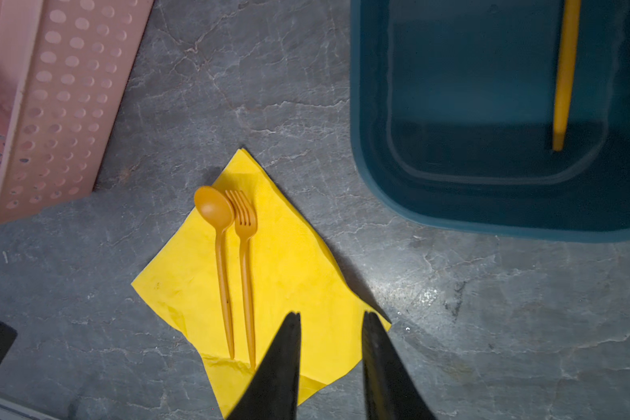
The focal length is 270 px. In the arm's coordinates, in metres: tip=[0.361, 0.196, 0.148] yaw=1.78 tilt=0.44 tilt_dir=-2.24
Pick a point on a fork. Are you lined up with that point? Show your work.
Fork: pixel (244, 210)
Spot straight below the gripper: (374, 216)
Error right in the image ≈ -0.120 m
Error up in the image ≈ -0.002 m
Image right, in the arm's axes = (cos(yaw), sin(yaw)) = (cos(1.78), sin(1.78)) = (-0.208, 0.978)
Image up, in the arm's axes = (-sin(yaw), cos(yaw)) = (-0.978, -0.208)
Move = error right × image right + error up × image up = -0.120 × (-0.208, 0.978) + (-0.002) × (-0.978, -0.208) = (0.027, -0.117) m
Target = tip + move = (0.361, 0.196) + (0.027, -0.117) = (0.388, 0.079) m
Length of the move = √(0.027² + (-0.117)²) = 0.120 m
Lined up (within 0.02 m)? 0.120 ≥ 0.02, so no
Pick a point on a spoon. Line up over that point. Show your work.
Spoon: pixel (215, 208)
Spot straight below the gripper: (374, 216)
Error right in the image ≈ -0.143 m
Error up in the image ≈ 0.001 m
Image right, in the arm's axes = (cos(yaw), sin(yaw)) = (cos(1.78), sin(1.78)) = (-0.208, 0.978)
Image up, in the arm's axes = (-sin(yaw), cos(yaw)) = (-0.978, -0.208)
Move = error right × image right + error up × image up = -0.143 × (-0.208, 0.978) + 0.001 × (-0.978, -0.208) = (0.029, -0.140) m
Target = tip + move = (0.361, 0.196) + (0.029, -0.140) = (0.390, 0.056) m
Length of the move = √(0.029² + (-0.140)²) = 0.143 m
Lined up before the move (within 0.02 m)? 0.143 ≥ 0.02, so no
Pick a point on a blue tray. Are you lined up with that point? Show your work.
Blue tray: pixel (455, 23)
Spot straight below the gripper: (374, 216)
Error right in the image ≈ 0.054 m
Error up in the image ≈ 0.133 m
Image right, in the arm's axes = (cos(yaw), sin(yaw)) = (cos(1.78), sin(1.78)) = (-0.208, 0.978)
Image up, in the arm's axes = (-sin(yaw), cos(yaw)) = (-0.978, -0.208)
Move = error right × image right + error up × image up = 0.054 × (-0.208, 0.978) + 0.133 × (-0.978, -0.208) = (-0.141, 0.025) m
Target = tip + move = (0.361, 0.196) + (-0.141, 0.025) = (0.220, 0.221) m
Length of the move = √((-0.141)² + 0.025²) = 0.143 m
Lined up (within 0.02 m)? 0.143 ≥ 0.02, so no
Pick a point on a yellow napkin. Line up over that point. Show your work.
Yellow napkin: pixel (298, 278)
Spot straight below the gripper: (374, 216)
Error right in the image ≈ -0.068 m
Error up in the image ≈ -0.059 m
Image right, in the arm's axes = (cos(yaw), sin(yaw)) = (cos(1.78), sin(1.78)) = (-0.208, 0.978)
Image up, in the arm's axes = (-sin(yaw), cos(yaw)) = (-0.978, -0.208)
Move = error right × image right + error up × image up = -0.068 × (-0.208, 0.978) + (-0.059) × (-0.978, -0.208) = (0.072, -0.054) m
Target = tip + move = (0.361, 0.196) + (0.072, -0.054) = (0.433, 0.142) m
Length of the move = √(0.072² + (-0.054)²) = 0.090 m
Lined up before the move (within 0.02 m)? 0.090 ≥ 0.02, so no
